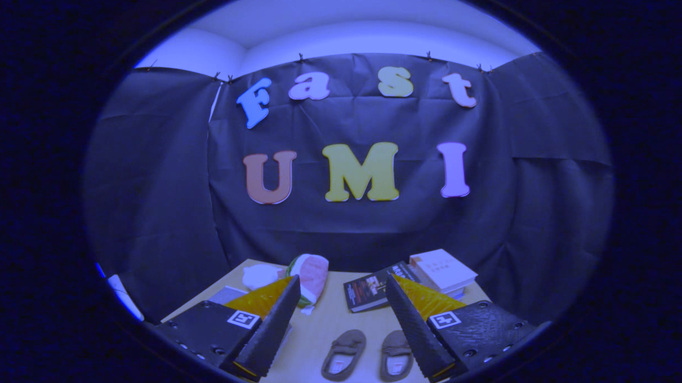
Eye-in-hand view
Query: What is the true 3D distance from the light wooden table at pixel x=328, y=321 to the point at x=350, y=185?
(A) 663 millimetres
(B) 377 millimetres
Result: A
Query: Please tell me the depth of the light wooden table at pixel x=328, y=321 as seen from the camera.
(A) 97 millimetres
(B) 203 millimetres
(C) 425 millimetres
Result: C
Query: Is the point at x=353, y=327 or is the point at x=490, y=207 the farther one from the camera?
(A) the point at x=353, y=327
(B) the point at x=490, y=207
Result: B
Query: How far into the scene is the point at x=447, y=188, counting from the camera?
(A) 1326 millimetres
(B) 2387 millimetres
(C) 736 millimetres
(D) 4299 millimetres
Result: C
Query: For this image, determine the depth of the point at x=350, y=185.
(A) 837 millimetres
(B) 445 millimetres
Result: A
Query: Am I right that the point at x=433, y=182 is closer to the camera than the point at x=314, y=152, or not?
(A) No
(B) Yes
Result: B
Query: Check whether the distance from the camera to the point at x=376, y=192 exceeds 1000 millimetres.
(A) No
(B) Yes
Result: A
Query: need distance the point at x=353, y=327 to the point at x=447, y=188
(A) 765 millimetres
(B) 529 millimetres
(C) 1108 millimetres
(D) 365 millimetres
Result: A
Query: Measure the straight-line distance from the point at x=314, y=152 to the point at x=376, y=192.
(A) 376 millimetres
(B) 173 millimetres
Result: A
